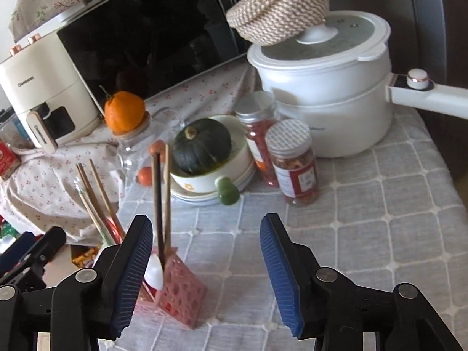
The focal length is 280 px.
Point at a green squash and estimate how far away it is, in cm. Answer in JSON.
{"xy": [202, 145], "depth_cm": 43.2}
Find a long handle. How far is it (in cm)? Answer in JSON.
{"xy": [429, 100], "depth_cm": 29.5}
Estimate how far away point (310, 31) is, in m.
0.378
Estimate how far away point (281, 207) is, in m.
0.400
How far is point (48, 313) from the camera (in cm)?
5.7
